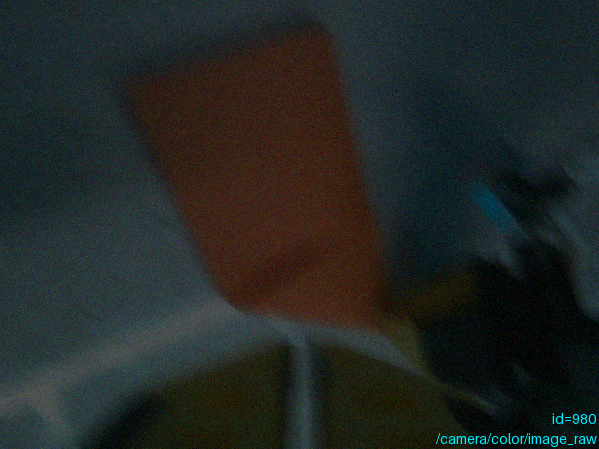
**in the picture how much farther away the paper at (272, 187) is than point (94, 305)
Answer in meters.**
0.025 metres

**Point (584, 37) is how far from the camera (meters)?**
0.311 metres

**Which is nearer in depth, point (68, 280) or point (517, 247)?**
point (68, 280)

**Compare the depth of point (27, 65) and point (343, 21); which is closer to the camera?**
point (27, 65)

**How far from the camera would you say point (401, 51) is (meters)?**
0.199 metres

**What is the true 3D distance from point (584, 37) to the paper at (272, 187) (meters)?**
0.330 metres

